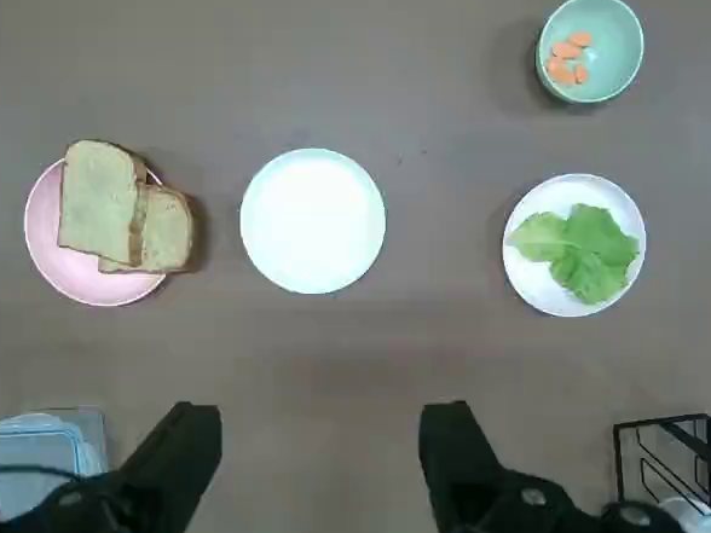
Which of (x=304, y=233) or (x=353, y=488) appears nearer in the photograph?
(x=304, y=233)

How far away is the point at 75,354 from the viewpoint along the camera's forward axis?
0.64m

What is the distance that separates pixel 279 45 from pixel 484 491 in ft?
1.98

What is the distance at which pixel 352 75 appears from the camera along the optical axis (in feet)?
1.94

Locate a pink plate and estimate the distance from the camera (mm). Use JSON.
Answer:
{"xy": [41, 242], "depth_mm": 602}

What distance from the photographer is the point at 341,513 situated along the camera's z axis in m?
0.67

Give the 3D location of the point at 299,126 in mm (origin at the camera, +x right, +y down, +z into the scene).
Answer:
(-72, -181, 601)

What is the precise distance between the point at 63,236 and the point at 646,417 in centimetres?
81.3

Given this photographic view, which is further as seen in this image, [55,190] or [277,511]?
[277,511]

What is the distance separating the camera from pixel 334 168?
595 mm

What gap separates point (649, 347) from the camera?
24.97 inches

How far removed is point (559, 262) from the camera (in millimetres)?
609

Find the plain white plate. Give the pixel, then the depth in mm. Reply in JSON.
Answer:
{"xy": [311, 220], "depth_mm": 599}

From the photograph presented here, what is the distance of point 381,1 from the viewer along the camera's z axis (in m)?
0.58

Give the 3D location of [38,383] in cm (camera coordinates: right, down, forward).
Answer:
(-44.3, 16.4, 64.5)

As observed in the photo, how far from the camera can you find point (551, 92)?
0.58 m

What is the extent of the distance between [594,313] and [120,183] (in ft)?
2.06

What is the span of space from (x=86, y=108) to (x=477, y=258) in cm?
54.6

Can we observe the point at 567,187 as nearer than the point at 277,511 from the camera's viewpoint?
Yes
